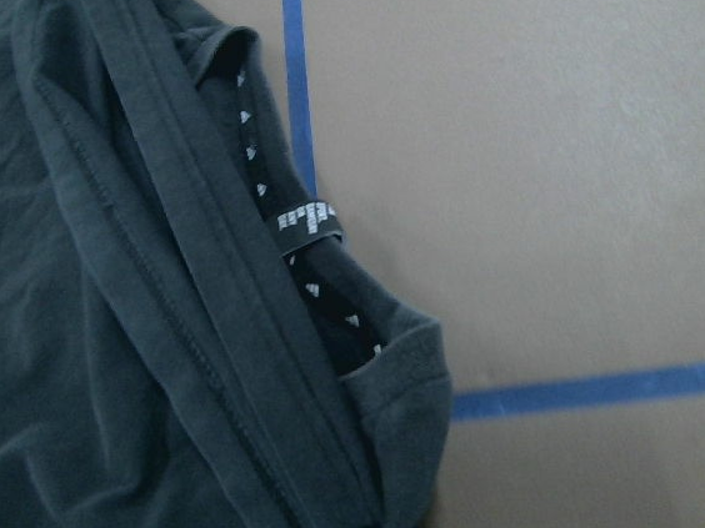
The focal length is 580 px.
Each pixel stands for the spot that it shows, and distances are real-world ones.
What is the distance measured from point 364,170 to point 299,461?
0.121m

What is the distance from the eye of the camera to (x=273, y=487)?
184 mm

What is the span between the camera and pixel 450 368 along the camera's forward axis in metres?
0.203

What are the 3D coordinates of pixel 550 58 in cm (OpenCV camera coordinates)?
(8.0, -8.4, 23.4)

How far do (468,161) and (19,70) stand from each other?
0.223 m

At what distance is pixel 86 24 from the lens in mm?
268

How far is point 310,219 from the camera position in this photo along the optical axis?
21.3cm

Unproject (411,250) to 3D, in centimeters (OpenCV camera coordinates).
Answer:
(2.3, -0.5, 22.3)

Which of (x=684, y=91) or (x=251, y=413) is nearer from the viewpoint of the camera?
(x=251, y=413)

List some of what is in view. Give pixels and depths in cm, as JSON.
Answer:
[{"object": "small label", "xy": [306, 219], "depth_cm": 21.4}]

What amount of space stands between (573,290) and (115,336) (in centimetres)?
17.2

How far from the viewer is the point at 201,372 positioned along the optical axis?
0.658 feet

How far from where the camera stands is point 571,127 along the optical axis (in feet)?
0.727

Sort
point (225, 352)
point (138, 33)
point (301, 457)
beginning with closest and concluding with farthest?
point (301, 457)
point (225, 352)
point (138, 33)

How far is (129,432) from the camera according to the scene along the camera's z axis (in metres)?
0.215

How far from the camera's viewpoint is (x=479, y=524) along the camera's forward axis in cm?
18.3

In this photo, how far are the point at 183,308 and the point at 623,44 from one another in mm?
198

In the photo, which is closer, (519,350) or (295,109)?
(519,350)
